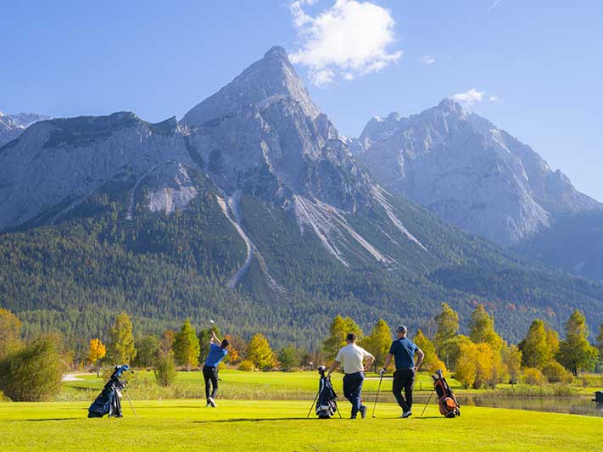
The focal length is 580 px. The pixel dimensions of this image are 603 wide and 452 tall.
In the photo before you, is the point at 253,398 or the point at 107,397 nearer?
the point at 107,397

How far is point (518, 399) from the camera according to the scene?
2828 inches

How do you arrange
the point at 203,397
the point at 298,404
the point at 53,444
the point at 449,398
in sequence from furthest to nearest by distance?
1. the point at 203,397
2. the point at 298,404
3. the point at 449,398
4. the point at 53,444

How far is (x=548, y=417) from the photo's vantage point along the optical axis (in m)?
25.4

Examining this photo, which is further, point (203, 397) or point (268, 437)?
point (203, 397)

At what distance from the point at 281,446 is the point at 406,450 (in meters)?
3.29

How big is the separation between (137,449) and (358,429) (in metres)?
7.32

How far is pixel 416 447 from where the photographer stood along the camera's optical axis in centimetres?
1581

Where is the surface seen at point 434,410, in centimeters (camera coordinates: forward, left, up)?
(3024, -689, -958)

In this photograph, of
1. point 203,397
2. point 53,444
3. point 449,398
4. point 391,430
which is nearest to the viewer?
point 53,444

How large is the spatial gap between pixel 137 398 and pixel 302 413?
80.4 feet

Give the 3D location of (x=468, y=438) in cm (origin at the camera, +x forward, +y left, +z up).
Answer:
(1799, -515, -654)

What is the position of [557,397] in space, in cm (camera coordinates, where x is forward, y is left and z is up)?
(7861, -3444, -2306)

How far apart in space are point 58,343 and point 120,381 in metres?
44.0

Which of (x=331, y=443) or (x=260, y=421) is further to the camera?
(x=260, y=421)

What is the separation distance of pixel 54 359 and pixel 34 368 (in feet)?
6.26

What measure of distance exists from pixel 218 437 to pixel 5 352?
158 feet

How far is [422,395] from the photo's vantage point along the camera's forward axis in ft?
242

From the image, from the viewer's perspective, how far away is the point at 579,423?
77.3 ft

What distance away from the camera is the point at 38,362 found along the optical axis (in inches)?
2116

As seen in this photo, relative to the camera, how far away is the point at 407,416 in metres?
22.8

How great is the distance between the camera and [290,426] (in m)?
19.8

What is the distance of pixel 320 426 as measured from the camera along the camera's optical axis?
19.7 metres
